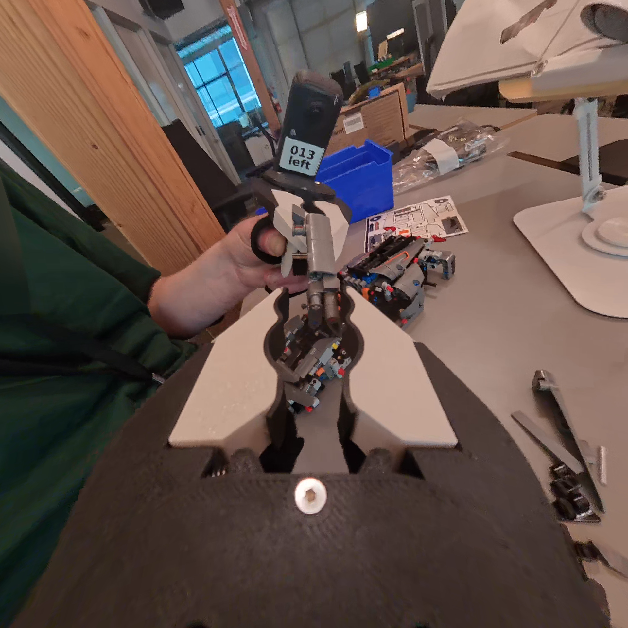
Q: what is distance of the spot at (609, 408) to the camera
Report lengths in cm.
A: 19.1 centimetres
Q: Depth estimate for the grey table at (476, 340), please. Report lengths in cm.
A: 26.8 centimetres
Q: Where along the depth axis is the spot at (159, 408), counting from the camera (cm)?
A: 7.0 centimetres
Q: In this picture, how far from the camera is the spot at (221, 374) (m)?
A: 0.080 metres
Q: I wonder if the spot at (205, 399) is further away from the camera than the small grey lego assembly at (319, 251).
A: No
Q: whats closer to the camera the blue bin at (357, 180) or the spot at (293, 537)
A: The spot at (293, 537)
